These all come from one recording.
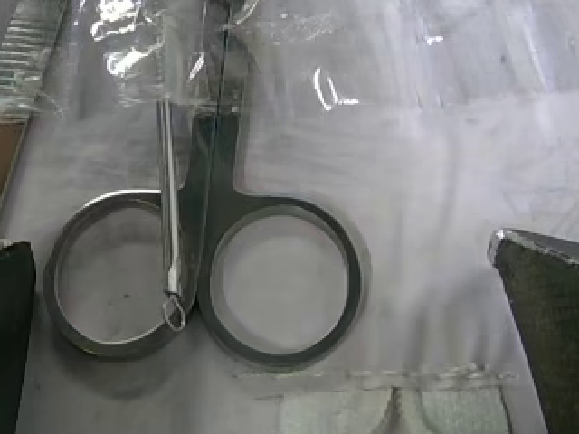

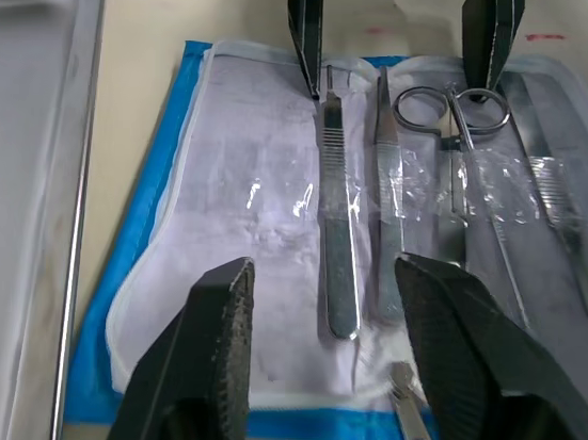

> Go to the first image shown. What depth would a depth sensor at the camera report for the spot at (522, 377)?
The spot at (522, 377) lies at roughly 0.100 metres from the camera.
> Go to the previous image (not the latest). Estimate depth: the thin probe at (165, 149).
Measured from the camera, the thin probe at (165, 149) is 0.115 metres away.
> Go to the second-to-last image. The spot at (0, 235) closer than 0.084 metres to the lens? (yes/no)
no
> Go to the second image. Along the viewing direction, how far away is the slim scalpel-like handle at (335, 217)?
The slim scalpel-like handle at (335, 217) lies at roughly 0.155 metres from the camera.
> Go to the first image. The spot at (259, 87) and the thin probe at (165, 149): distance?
The estimated distance from the thin probe at (165, 149) to the spot at (259, 87) is 0.020 metres.
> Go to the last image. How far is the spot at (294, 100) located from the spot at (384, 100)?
Measured point to point, the spot at (294, 100) and the spot at (384, 100) are 0.040 metres apart.
